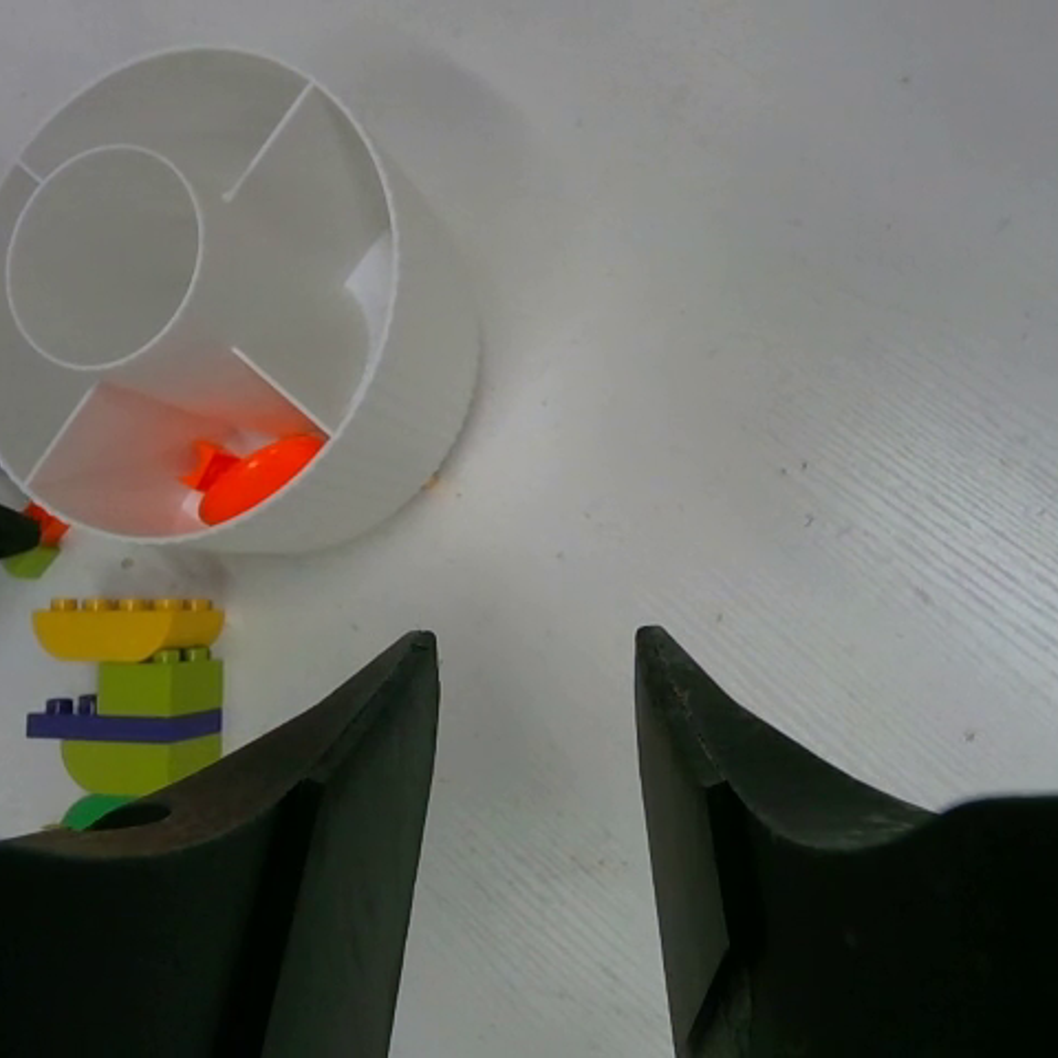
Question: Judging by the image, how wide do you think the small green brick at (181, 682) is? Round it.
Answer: Something like 2 cm.

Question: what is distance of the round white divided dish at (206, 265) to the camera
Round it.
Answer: I'd estimate 22 cm.

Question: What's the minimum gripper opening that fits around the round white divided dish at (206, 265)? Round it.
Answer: Probably around 14 cm.

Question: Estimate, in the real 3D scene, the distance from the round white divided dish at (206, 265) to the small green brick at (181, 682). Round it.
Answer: I'd say 16 cm.

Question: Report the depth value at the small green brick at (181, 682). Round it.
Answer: Around 32 cm.

